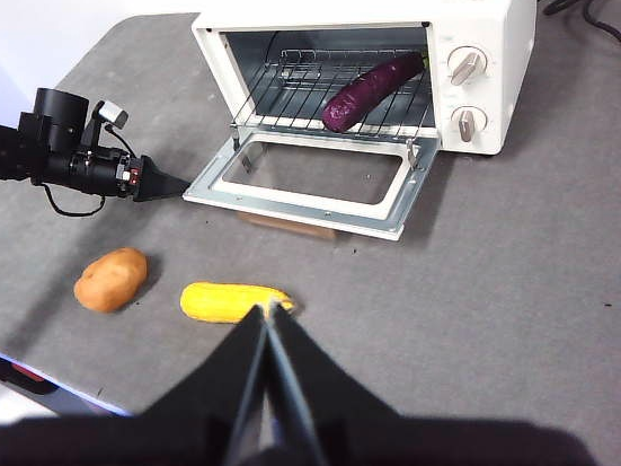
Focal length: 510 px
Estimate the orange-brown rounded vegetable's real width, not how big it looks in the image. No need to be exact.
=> about 9 centimetres
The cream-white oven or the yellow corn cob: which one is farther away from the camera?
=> the yellow corn cob
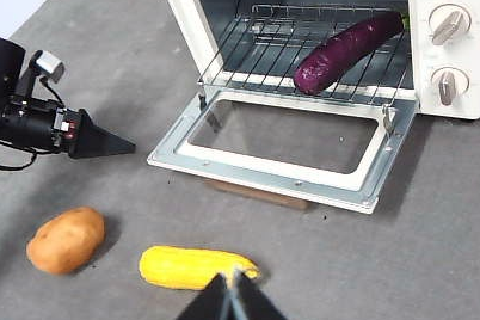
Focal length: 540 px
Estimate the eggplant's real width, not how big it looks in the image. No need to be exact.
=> about 4 centimetres
